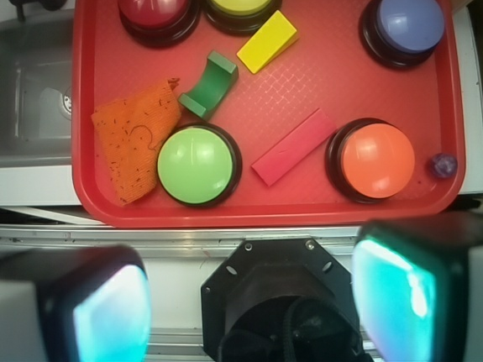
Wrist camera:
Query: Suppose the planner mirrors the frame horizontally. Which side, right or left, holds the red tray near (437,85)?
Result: left
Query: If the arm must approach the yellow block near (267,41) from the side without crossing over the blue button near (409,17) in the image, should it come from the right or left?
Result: left
